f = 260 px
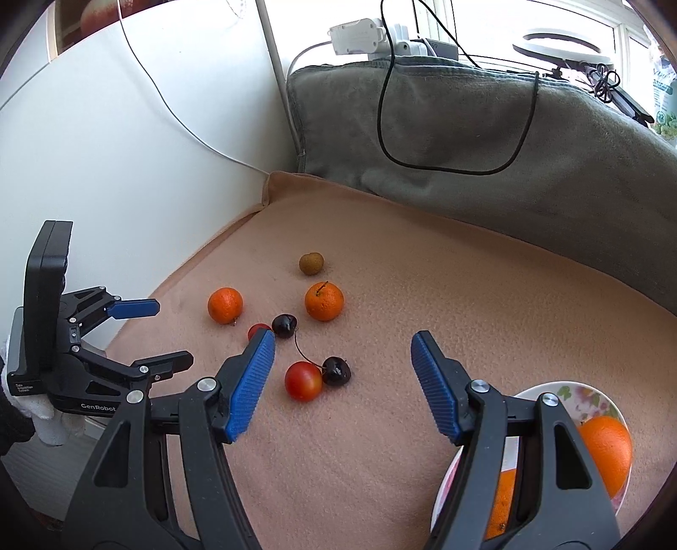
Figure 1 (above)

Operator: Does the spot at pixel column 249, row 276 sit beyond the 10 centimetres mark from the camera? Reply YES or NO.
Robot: YES.
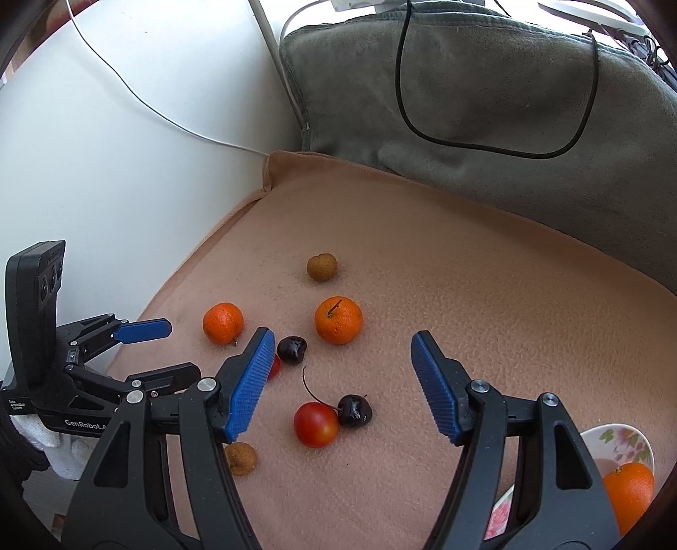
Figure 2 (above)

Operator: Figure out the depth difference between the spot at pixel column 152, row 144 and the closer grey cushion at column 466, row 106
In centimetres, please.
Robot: 4.6 centimetres.
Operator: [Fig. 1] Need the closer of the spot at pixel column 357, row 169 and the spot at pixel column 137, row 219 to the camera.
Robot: The spot at pixel column 137, row 219.
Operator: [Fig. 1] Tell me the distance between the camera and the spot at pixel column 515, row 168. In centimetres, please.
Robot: 20.0 centimetres.
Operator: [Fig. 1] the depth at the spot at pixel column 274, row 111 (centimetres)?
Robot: 36.3 centimetres.
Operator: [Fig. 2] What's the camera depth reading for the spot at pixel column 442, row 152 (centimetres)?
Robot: 22.6 centimetres.
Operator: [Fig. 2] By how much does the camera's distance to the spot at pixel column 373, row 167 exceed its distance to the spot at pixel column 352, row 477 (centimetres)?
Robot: 17.0 centimetres.
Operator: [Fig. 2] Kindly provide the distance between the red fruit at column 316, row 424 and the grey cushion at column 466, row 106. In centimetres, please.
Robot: 26.2 centimetres.
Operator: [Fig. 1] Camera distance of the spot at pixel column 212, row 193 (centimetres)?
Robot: 34.4 centimetres.
